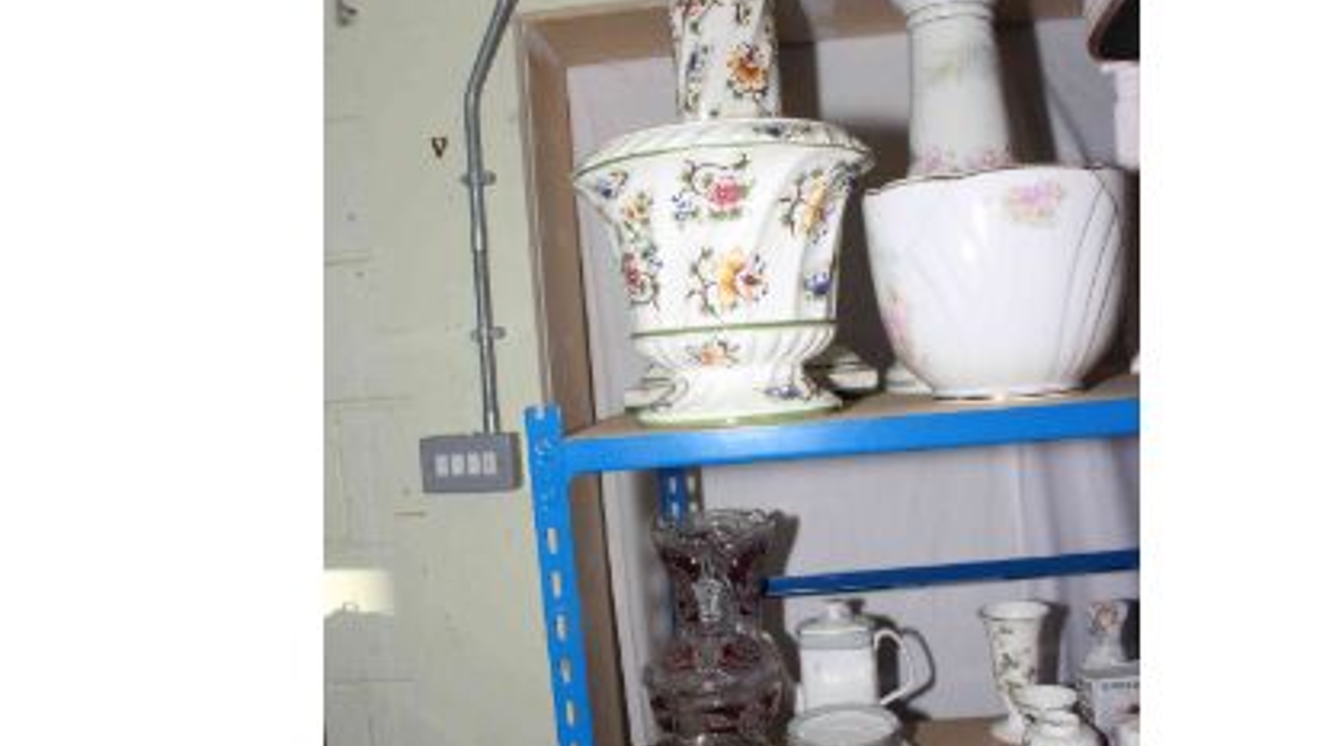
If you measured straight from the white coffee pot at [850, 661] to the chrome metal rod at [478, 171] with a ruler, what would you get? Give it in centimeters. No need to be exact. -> approx. 80cm
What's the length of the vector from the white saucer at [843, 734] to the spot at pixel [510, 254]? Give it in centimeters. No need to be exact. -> approx. 75cm
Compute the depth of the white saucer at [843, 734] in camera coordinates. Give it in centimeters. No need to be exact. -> approx. 123cm
